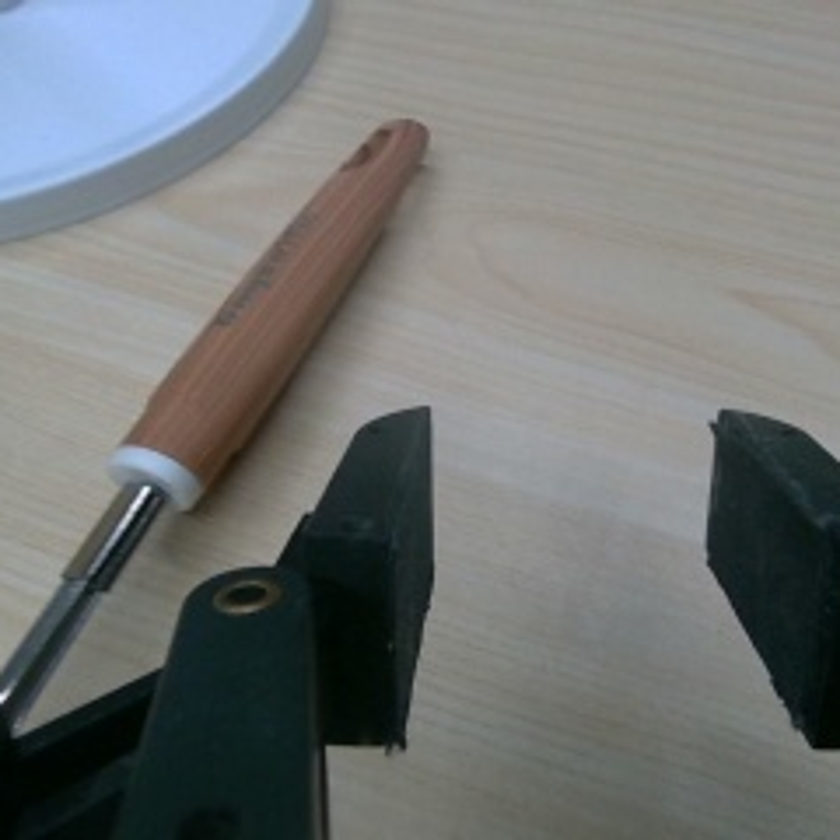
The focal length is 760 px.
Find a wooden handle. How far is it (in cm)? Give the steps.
Location: (222, 386)
Endpoints: (246, 275), (319, 330)
Apparent size = sqrt((319 - 246)^2 + (330 - 275)^2) = 91 px
Actual size: about 1.9 cm
Depth = focal length * actual size / apparent size = 760 * 1.9 / 91 = 15.9 cm
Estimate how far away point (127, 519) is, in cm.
14.0
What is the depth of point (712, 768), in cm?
13.1
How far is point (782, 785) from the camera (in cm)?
13.0
